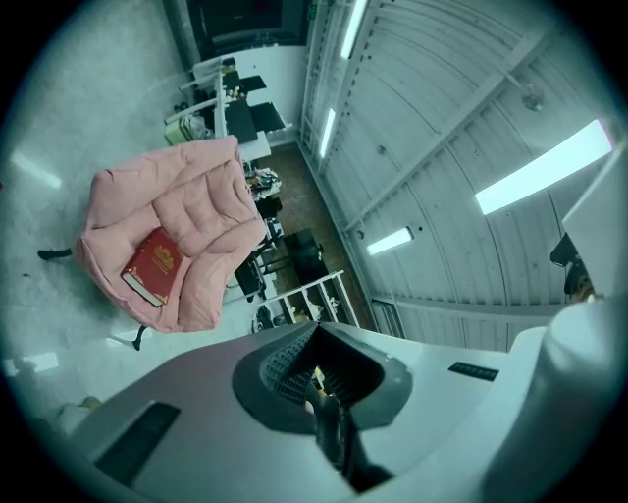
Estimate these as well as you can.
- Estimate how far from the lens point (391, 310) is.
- about 312 cm
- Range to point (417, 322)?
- about 257 cm
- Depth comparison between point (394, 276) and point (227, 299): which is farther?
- point (394, 276)
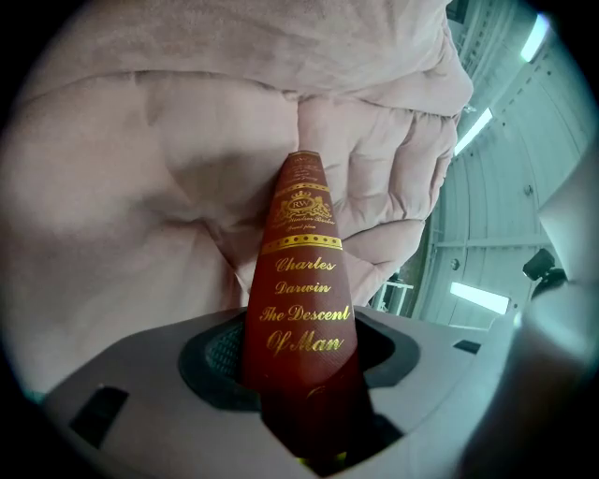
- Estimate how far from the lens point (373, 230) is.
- about 42 cm
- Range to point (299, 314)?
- about 7 cm
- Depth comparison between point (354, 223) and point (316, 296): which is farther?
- point (354, 223)
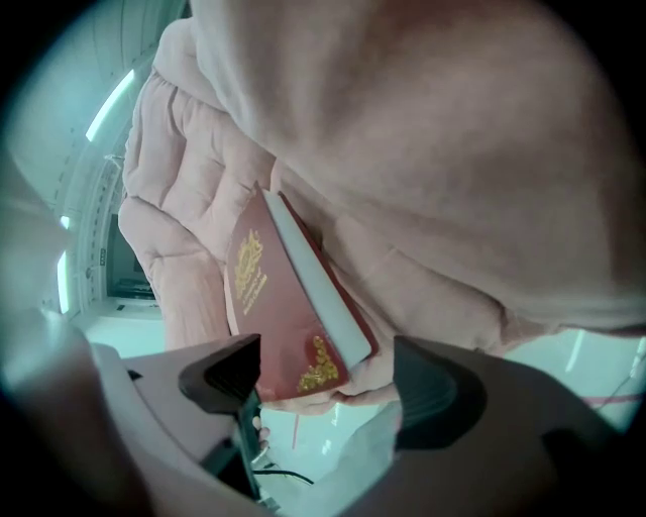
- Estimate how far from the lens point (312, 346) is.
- about 10 cm
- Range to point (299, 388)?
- about 11 cm
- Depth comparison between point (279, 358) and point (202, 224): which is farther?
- point (202, 224)
